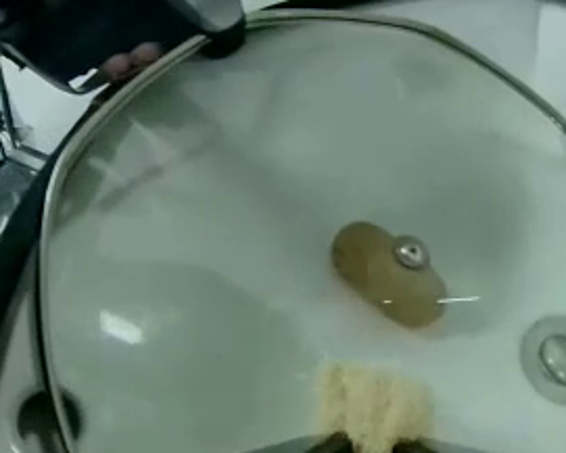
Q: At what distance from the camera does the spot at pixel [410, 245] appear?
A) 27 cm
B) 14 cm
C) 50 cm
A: B
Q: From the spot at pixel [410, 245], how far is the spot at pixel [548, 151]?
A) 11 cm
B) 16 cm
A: B
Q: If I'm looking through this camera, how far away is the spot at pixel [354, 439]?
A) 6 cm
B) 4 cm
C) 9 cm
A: C
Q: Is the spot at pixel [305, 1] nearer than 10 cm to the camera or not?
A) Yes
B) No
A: B
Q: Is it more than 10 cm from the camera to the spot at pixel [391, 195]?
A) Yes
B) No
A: A
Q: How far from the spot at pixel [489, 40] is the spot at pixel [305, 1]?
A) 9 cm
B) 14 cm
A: B
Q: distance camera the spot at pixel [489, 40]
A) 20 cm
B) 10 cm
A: A
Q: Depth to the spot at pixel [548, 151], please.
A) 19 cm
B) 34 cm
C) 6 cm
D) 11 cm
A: A
